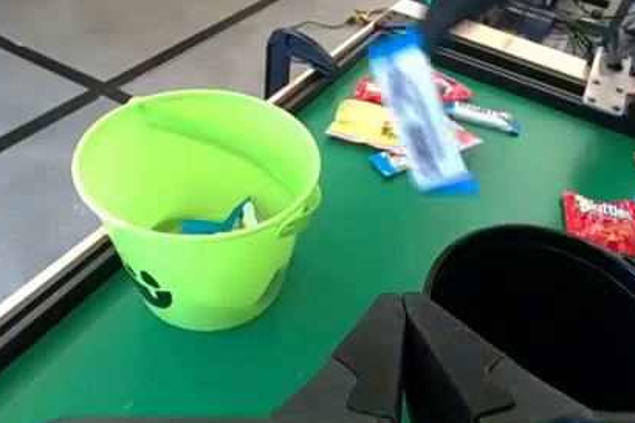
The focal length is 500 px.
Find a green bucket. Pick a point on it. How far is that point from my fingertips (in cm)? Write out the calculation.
Where the fingertips would meet: pixel (406, 318), depth ≈ 11.0 cm
Green bucket: pixel (189, 151), depth ≈ 38.0 cm
Ahead = object depth - fingertip depth = 38.0 - 11.0 = 27.0 cm
Right of the fingertips ≈ -13.9 cm
Down from the fingertips ≈ -7.9 cm
Total distance = √(ahead² + right² + down²) = √(27.0² + (-13.9)² + (-7.9)²) = 31.4 cm
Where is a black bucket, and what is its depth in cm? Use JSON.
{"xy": [561, 302], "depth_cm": 32.5}
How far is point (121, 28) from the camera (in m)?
2.362
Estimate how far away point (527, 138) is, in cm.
58.3
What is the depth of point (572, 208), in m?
0.493
